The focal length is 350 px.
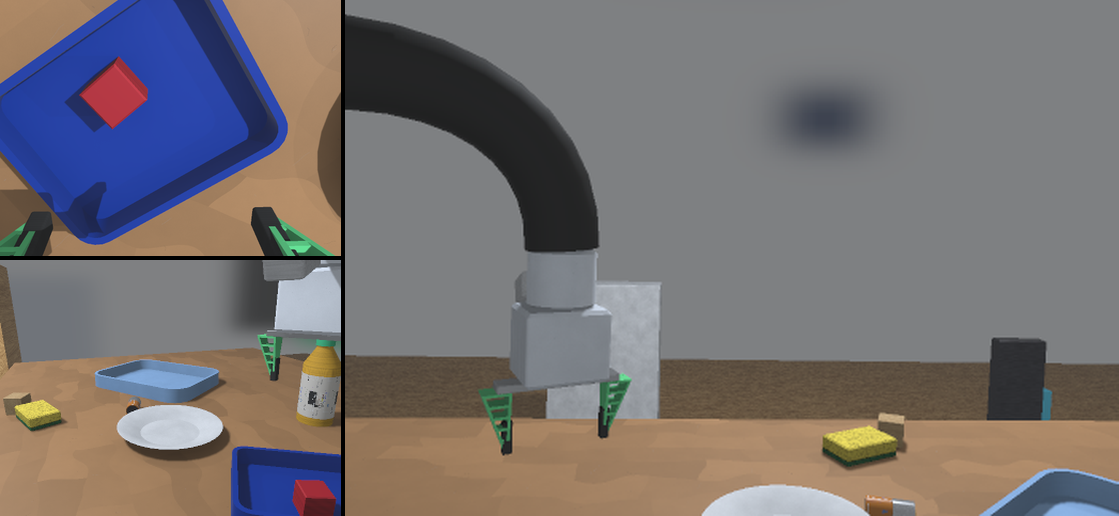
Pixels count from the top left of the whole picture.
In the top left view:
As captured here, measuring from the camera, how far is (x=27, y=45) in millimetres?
227

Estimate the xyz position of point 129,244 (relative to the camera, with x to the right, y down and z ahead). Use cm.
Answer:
(-3.4, 9.7, 28.7)

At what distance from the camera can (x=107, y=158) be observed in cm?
25.5

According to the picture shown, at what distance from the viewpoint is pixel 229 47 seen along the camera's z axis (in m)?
0.231

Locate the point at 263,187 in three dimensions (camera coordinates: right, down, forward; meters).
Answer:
(0.072, 0.047, 0.273)

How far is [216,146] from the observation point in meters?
0.256

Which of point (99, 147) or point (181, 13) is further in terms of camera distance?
point (99, 147)

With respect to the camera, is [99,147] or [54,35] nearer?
[54,35]

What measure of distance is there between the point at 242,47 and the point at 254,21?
0.032m

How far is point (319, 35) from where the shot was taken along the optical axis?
0.768 feet

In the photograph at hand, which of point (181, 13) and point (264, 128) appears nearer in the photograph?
point (181, 13)

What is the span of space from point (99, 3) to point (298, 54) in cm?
13.5

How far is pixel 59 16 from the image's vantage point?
22.2 centimetres

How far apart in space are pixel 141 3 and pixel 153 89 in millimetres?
56

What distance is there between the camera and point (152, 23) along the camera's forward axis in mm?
223

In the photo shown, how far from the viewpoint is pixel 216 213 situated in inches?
11.02

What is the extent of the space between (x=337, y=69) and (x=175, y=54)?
11.1cm

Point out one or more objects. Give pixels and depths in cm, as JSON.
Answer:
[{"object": "tray", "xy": [159, 142], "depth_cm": 25.3}, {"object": "cube", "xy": [115, 93], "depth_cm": 20.8}]
